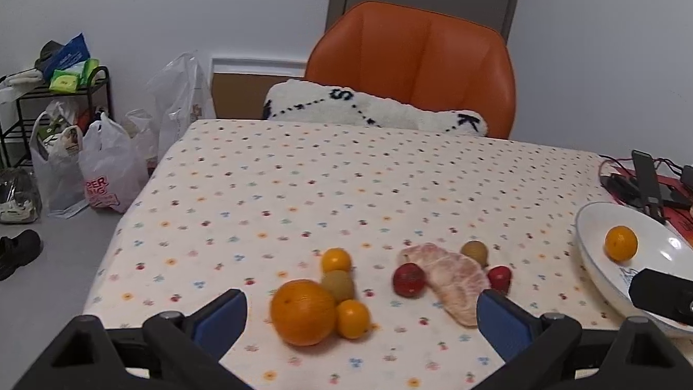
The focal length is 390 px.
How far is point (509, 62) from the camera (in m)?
0.776
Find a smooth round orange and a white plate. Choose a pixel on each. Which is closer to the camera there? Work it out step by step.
Smooth round orange: pixel (303, 310), depth ≈ 21.6 cm
White plate: pixel (661, 249), depth ≈ 36.3 cm
Depths: 21.6 < 36.3
Closer to the camera: smooth round orange
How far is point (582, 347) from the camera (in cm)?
8.3
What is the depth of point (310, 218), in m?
0.349
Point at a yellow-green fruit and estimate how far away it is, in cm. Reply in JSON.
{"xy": [337, 282], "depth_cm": 25.9}
